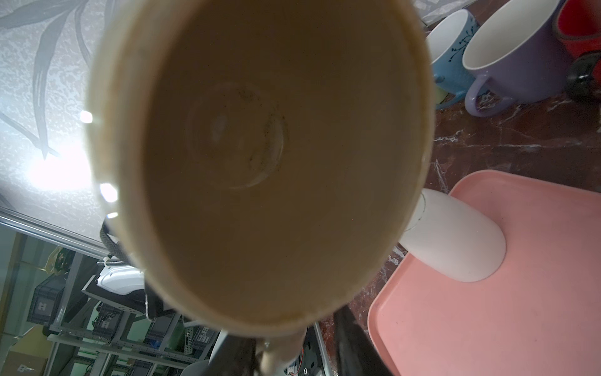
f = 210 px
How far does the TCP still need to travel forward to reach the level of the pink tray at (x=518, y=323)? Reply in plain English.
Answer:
Counting only the direction the gripper points, the pink tray at (x=518, y=323) is ahead of the jaw tips by 2.5 in.
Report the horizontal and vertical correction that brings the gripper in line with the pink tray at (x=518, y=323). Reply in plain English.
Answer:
Lining up the fingers on the pink tray at (x=518, y=323) means moving them 8.2 in right and 4.1 in down.
